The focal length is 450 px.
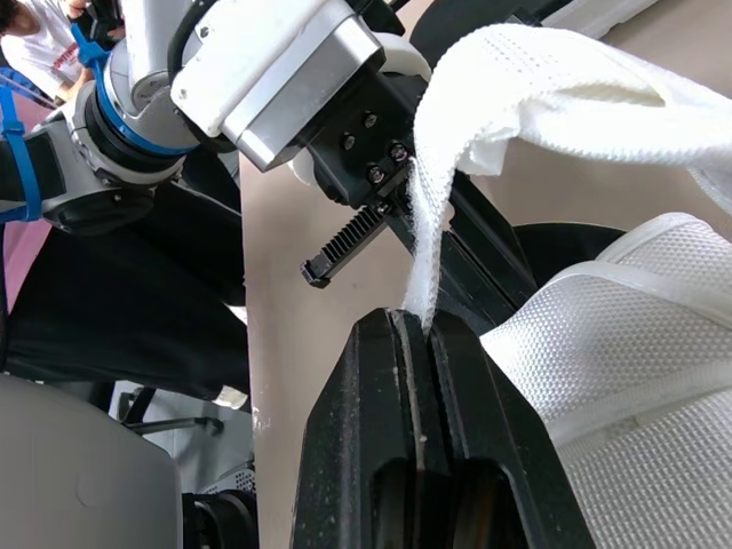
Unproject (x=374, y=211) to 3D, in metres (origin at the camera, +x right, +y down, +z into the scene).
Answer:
(0.003, -0.025, 0.165)

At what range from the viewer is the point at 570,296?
4.39 inches

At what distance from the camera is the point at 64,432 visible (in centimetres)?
22.5

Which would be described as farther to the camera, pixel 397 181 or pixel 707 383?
pixel 397 181

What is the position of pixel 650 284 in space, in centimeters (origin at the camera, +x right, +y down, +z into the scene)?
(6.7, 0.1, 10.5)

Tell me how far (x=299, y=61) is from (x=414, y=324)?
0.224ft

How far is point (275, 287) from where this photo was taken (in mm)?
278

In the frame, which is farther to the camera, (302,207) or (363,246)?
(302,207)

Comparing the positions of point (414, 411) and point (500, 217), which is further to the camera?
point (500, 217)

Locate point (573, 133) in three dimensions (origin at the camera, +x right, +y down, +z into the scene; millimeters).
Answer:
(35, -25, 75)

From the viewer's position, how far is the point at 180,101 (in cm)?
11.0

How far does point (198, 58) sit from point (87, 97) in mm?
180

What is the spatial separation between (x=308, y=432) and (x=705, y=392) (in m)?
0.083

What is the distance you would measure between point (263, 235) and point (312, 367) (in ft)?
0.380

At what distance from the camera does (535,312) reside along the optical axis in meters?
0.119

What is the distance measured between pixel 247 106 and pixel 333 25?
2.7 centimetres

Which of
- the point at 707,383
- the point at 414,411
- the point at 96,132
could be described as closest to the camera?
the point at 414,411

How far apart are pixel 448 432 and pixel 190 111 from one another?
9.6 centimetres

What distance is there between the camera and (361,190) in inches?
5.42

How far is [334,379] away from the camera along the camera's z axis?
0.229 ft

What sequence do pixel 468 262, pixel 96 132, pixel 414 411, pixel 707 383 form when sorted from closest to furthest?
pixel 414 411, pixel 707 383, pixel 468 262, pixel 96 132

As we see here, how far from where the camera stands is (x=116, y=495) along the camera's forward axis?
0.745ft

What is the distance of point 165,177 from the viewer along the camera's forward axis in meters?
0.288
